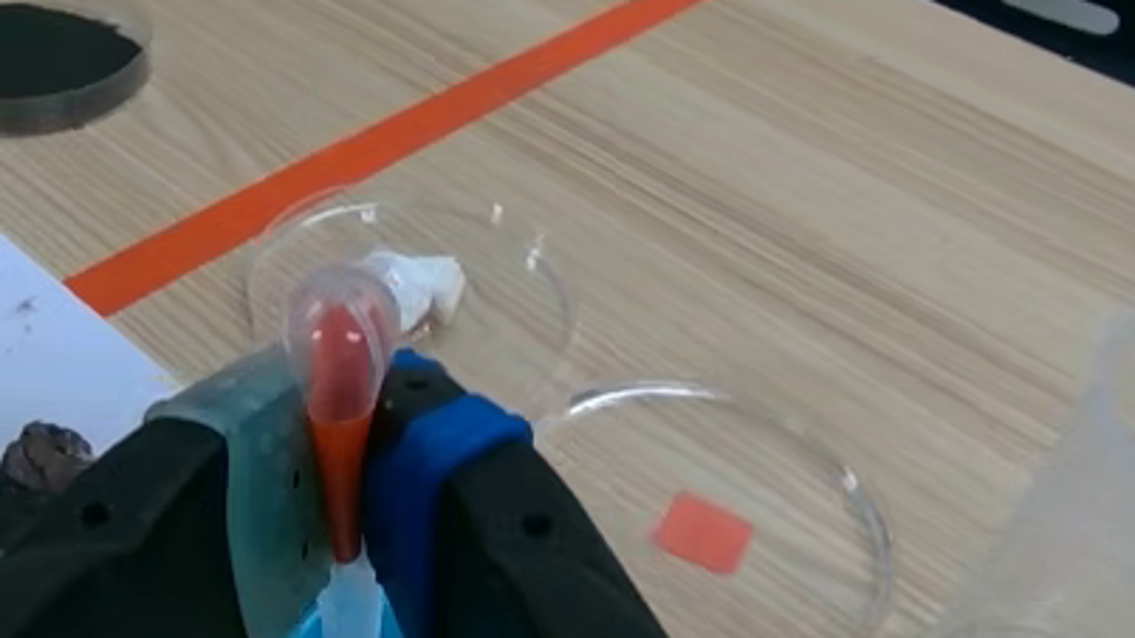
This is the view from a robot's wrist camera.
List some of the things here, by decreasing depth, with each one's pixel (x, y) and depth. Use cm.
clear petri dish: [512, 323]; 31.0 cm
white chunk: [430, 289]; 29.8 cm

